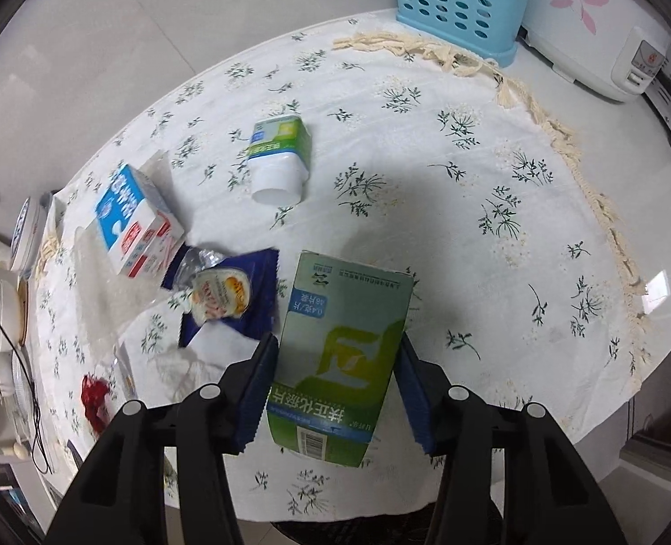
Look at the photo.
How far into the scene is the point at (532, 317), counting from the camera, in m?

0.157 meters.

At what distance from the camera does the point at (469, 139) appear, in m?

0.193 meters.

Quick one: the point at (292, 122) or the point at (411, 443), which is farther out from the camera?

The point at (292, 122).

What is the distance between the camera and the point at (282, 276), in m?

0.201 meters.

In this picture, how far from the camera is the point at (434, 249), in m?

0.182 meters.

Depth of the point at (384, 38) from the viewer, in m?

0.226 meters.

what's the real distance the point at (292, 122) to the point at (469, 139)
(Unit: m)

0.145 meters.

